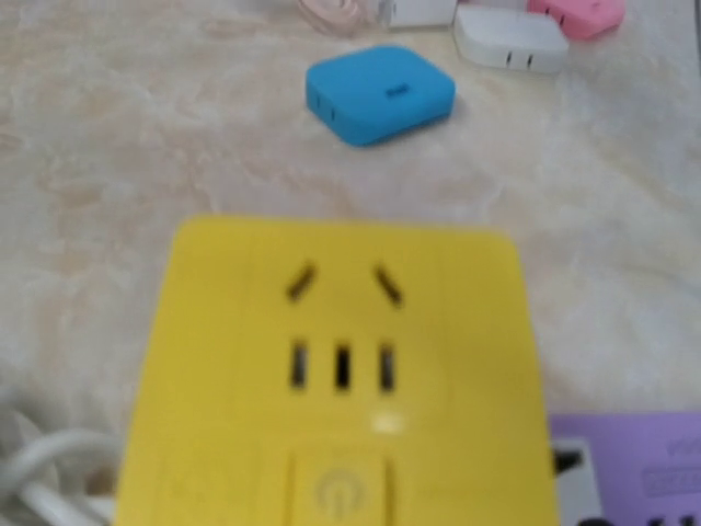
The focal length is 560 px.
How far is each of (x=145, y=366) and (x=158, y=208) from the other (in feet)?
0.519

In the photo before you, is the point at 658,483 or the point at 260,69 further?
the point at 260,69

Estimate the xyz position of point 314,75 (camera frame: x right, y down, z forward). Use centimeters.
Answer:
(-1.5, -9.1, 26.3)

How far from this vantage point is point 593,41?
348mm

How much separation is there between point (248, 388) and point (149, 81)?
255mm

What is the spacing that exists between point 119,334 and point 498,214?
15.7 centimetres

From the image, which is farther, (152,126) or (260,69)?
(260,69)

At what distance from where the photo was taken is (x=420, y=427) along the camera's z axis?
7.3 centimetres

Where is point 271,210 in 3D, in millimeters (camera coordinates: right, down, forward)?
(-30, -21, 225)

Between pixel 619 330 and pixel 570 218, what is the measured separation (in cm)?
5.8

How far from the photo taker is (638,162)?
26.4 cm

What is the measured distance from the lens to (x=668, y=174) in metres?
0.259

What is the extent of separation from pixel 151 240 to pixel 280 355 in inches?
5.91

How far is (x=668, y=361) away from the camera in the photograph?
0.189m

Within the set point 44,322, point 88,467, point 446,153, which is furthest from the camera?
point 446,153

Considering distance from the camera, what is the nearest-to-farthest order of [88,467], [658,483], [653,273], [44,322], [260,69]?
[658,483] → [88,467] → [44,322] → [653,273] → [260,69]

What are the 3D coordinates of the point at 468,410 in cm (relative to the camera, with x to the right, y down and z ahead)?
(1.7, 2.0, 7.5)

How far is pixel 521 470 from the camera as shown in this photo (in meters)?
0.070

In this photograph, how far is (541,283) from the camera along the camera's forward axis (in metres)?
0.209

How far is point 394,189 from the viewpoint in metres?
0.238

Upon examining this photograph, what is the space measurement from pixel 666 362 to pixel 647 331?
1.4 cm

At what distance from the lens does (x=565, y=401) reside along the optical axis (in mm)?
177

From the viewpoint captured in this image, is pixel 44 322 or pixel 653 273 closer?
pixel 44 322
